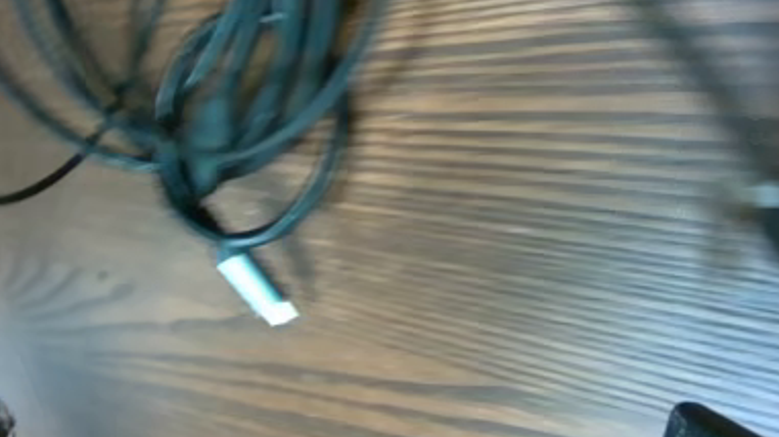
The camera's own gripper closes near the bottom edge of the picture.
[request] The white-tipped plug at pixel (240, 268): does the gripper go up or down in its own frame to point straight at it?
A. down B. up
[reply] A
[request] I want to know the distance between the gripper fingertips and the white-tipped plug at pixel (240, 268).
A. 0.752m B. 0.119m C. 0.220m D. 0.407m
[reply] B
